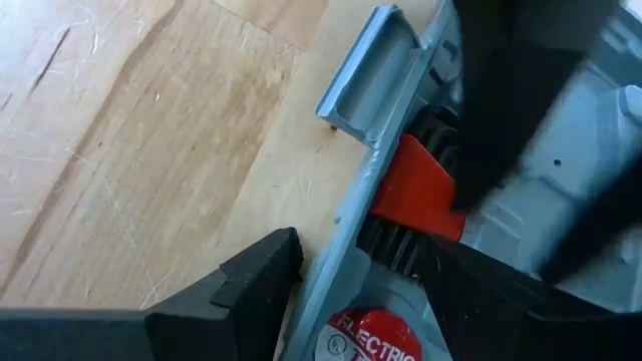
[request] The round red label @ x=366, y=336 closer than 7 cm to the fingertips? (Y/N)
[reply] Y
